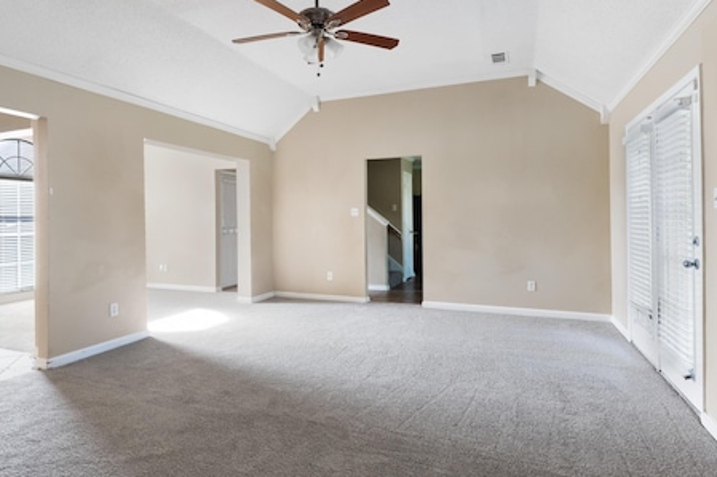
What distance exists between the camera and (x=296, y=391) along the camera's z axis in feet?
10.3

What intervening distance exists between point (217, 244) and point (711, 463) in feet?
23.3

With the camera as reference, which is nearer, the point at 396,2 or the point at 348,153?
the point at 396,2

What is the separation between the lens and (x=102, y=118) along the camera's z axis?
4.20 meters

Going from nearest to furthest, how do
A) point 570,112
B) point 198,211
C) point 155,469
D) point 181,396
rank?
point 155,469 < point 181,396 < point 570,112 < point 198,211

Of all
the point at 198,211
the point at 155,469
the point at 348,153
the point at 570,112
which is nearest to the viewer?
the point at 155,469

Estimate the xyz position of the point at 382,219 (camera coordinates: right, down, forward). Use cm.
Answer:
(41, -33, 790)

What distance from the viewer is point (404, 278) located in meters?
8.75

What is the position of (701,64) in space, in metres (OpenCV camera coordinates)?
(1.98, -1.00, 2.66)

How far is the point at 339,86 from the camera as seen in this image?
241 inches

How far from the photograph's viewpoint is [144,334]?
4.64m

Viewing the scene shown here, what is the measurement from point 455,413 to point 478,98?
13.9ft

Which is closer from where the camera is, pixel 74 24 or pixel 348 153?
pixel 74 24

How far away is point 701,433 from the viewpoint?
2.53 m

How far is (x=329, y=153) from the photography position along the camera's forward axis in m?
6.59

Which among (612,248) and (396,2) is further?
(612,248)

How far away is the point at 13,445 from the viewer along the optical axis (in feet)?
7.82

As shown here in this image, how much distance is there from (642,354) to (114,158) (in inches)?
203

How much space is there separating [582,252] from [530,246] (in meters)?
0.56

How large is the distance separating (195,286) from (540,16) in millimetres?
6673

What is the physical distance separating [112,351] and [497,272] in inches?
174

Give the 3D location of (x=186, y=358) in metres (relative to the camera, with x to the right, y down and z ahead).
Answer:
(-1.54, 1.07, 3.93)

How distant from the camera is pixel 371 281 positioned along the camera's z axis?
25.6 ft
